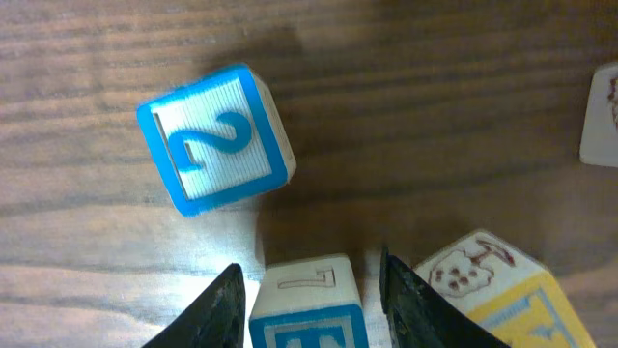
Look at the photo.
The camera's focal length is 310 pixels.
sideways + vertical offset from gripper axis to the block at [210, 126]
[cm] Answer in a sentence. The sideways and vertical offset from the gripper's axis to the block at [210, 126] is 2.2 centimeters to the left and 5.0 centimeters up.
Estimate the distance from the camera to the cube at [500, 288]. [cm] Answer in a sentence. The z-distance from the camera to the cube at [500, 288] is 7.8 centimeters.
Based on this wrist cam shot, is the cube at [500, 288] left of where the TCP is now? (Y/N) N
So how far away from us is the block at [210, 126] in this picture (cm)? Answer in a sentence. Along the camera's viewing axis, the block at [210, 126] is 7.5 centimeters out.
